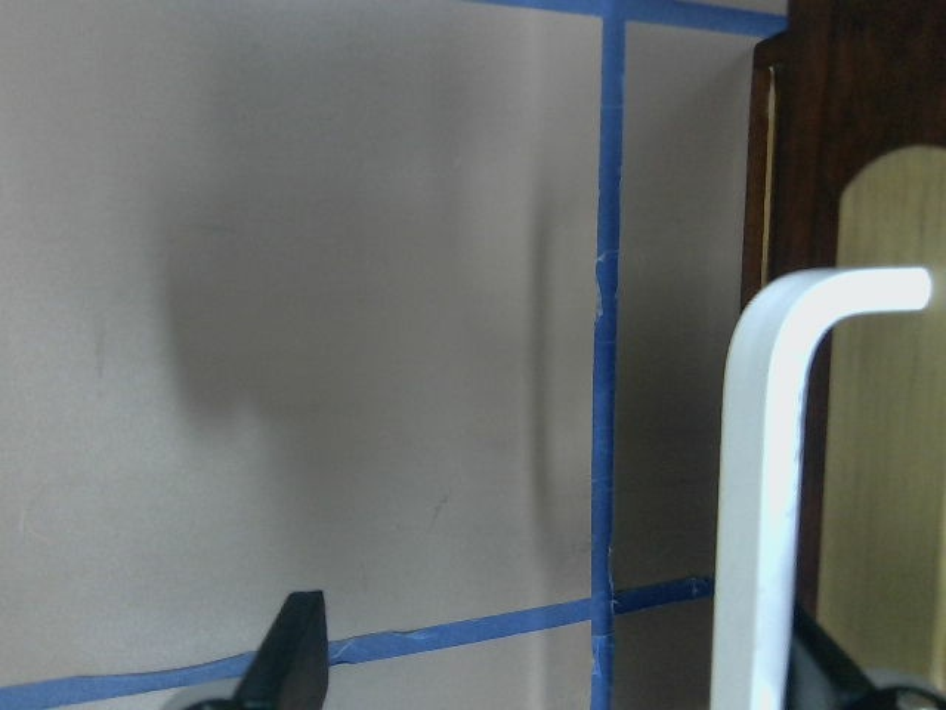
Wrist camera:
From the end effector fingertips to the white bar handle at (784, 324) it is 8 cm.
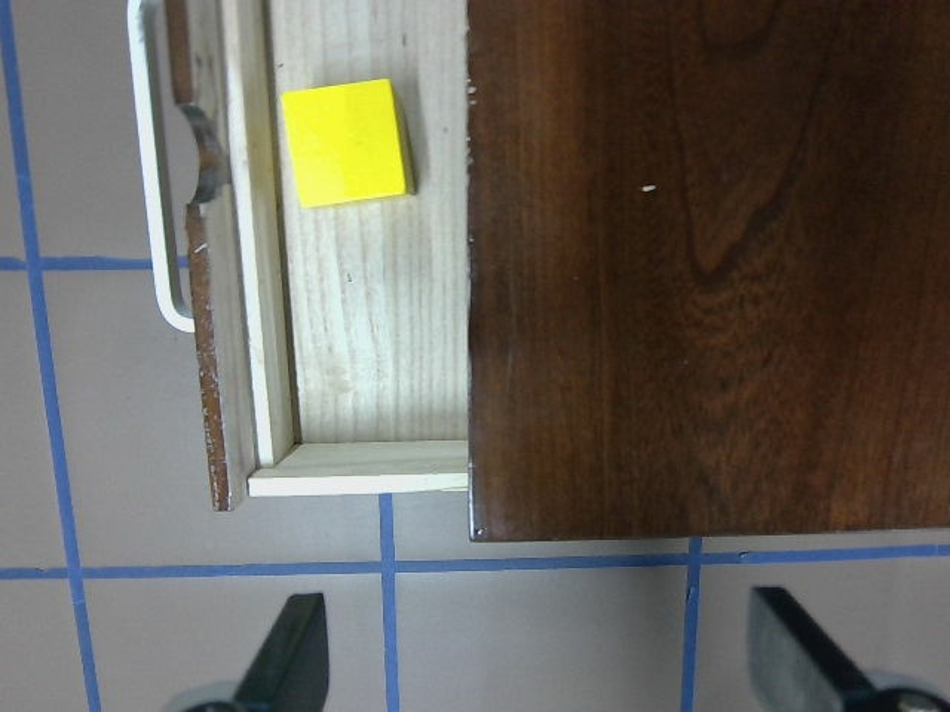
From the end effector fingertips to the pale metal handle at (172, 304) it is 26 cm.
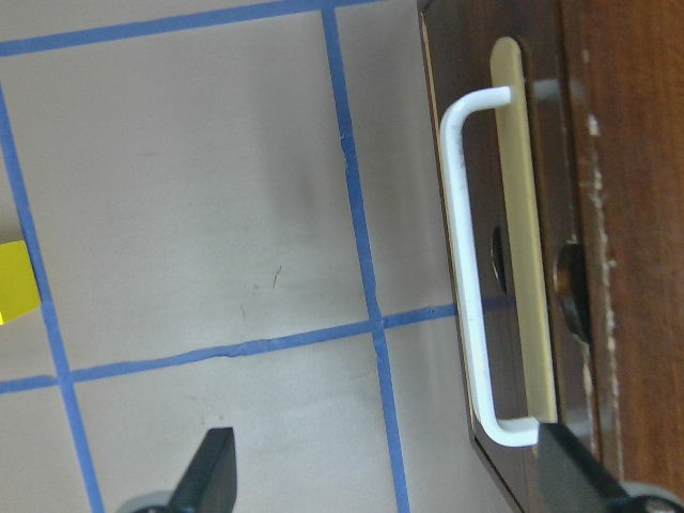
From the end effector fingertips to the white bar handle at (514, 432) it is 11 cm.
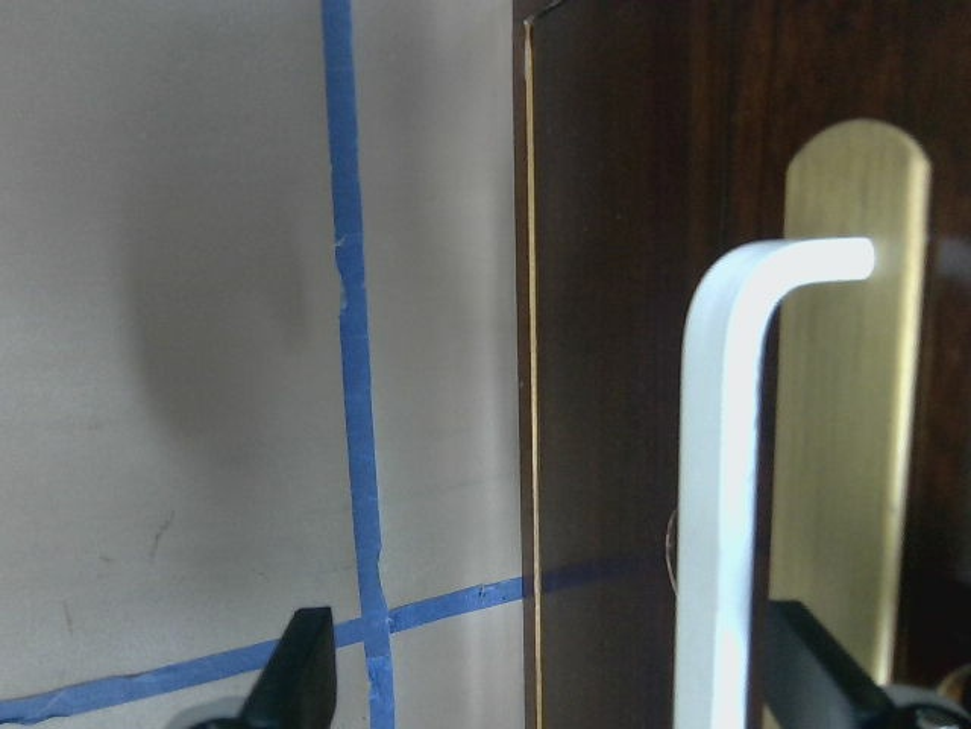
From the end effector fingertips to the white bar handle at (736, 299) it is 9 cm.
